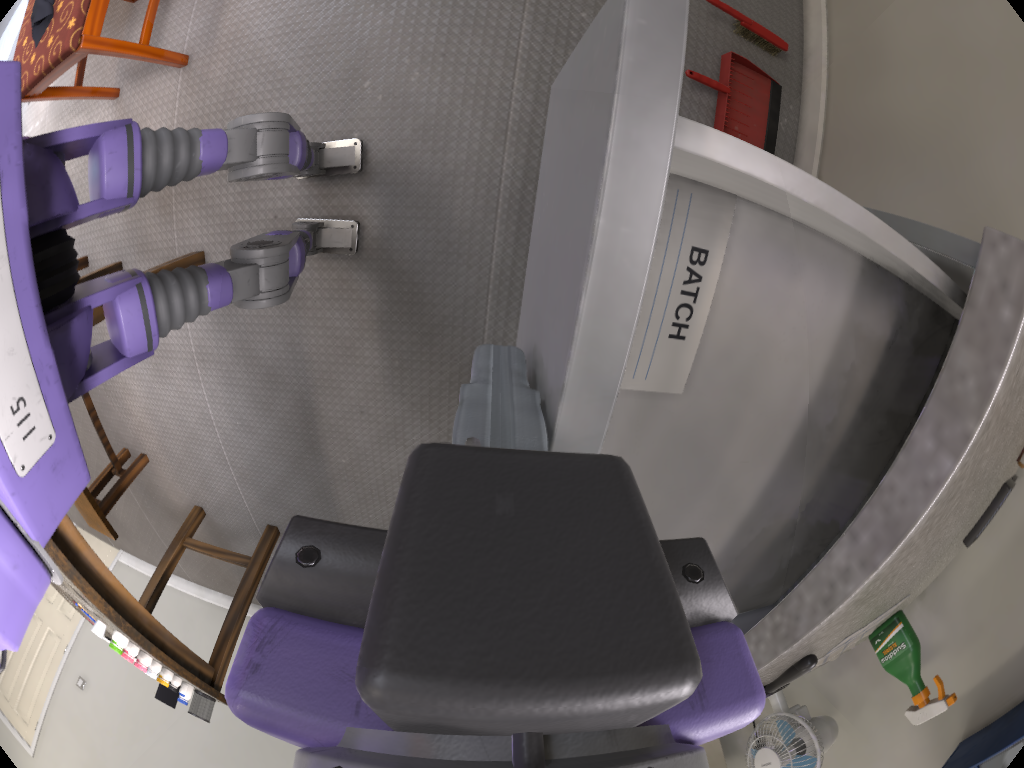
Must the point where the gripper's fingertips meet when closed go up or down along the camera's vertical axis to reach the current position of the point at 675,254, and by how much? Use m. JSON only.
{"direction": "up", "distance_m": 0.060}

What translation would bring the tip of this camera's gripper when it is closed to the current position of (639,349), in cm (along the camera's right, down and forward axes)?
(7.9, -1.0, 4.0)

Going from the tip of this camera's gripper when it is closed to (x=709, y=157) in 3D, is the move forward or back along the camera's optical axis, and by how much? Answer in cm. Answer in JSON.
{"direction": "back", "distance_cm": 6.9}

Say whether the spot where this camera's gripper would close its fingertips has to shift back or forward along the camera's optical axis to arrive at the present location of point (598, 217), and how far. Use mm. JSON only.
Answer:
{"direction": "back", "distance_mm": 85}

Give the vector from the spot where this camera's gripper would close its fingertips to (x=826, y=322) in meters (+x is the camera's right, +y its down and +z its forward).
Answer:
(0.235, -0.035, 0.037)

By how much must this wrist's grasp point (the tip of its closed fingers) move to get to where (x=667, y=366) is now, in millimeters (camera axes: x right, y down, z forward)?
(100, -1, 47)

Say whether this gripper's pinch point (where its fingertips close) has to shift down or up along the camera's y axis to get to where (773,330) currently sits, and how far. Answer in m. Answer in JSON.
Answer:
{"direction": "up", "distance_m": 0.026}

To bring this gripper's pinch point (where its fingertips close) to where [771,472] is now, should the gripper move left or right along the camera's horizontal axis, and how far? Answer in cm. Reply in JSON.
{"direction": "right", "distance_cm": 23.8}

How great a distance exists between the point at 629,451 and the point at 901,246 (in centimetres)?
21.7

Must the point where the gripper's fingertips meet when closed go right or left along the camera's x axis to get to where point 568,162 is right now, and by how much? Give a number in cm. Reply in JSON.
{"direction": "right", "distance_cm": 2.6}

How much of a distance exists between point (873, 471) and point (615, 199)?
0.498 m

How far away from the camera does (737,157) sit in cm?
9.8

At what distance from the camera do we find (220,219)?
29.72 inches

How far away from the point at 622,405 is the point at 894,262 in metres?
0.205

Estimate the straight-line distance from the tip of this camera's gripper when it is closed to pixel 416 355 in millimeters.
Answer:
870

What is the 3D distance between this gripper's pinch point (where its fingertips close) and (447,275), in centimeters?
78.7

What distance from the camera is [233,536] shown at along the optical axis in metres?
1.406

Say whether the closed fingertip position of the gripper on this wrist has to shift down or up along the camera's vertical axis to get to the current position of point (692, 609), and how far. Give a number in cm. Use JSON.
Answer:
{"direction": "down", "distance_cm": 4.8}

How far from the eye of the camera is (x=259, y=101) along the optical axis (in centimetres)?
61.5

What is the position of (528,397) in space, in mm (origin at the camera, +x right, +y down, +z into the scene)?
(6, 5, 126)
